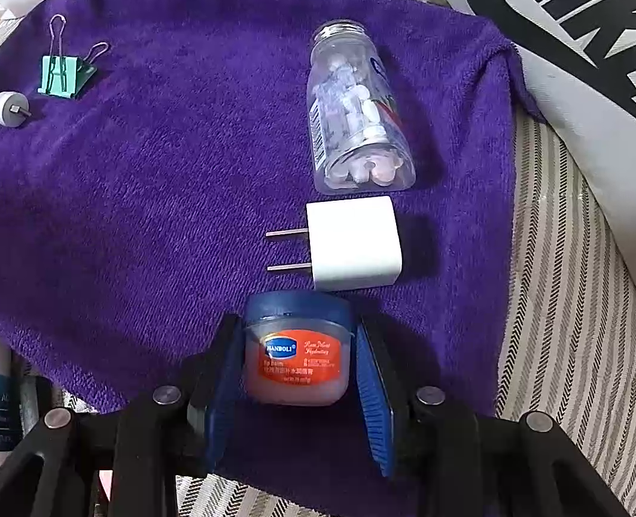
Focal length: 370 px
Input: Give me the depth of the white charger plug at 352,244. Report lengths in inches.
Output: I'd say 4.4 in.
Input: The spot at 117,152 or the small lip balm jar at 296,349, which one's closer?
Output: The small lip balm jar at 296,349 is in front.
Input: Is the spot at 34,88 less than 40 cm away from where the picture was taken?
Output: yes
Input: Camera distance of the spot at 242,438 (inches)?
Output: 4.4 in or so.
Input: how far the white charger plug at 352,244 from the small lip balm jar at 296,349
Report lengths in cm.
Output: Best guess: 3.6 cm.
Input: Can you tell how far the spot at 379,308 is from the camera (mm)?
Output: About 131 mm.
